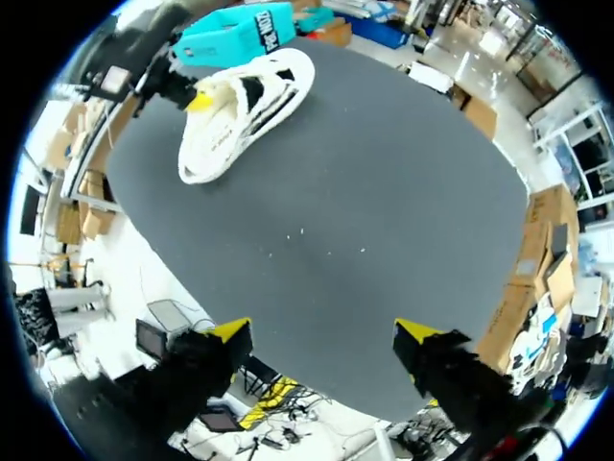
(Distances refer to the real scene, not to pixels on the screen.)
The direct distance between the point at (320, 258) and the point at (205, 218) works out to 214 millimetres.
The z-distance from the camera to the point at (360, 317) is 296 millimetres.
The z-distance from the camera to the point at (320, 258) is 303 millimetres.
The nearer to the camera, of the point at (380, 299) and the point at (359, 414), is the point at (380, 299).
